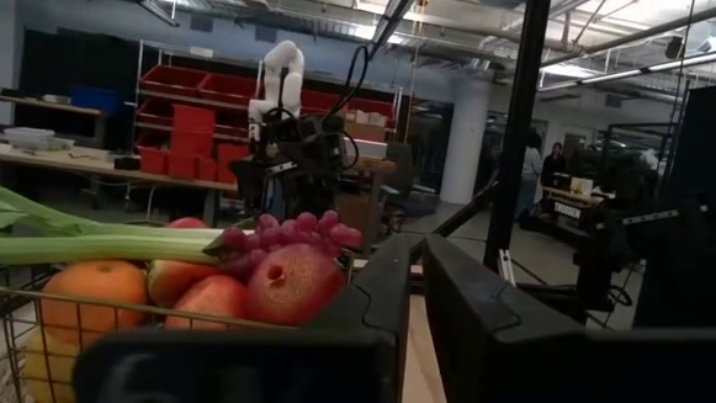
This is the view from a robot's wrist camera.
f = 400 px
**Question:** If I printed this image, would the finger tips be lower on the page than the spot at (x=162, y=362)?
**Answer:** No.

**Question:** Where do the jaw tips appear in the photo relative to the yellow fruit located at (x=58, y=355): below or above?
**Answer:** Above.

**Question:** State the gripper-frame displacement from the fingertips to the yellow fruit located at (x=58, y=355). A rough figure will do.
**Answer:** 27 centimeters left, 18 centimeters down and 15 centimeters forward.

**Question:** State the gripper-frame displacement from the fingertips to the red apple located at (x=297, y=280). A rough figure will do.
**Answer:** 8 centimeters left, 12 centimeters down and 16 centimeters forward.

